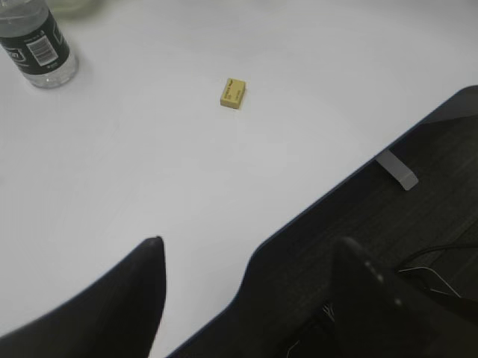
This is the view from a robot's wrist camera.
> whats the distance to the loose eraser at (234, 93) from the gripper fingers
30.2 cm away.
> Looking at this frame, should the TCP go left to align with the bottle at (33, 41)? (Y/N)
Y
> find the forward offset of the bottle at (33, 41) from the fingertips along the tool axis
26.4 cm ahead.
> In the hand cam, gripper up or down to aim squarely at the bottle at (33, 41)?
The gripper should go up.
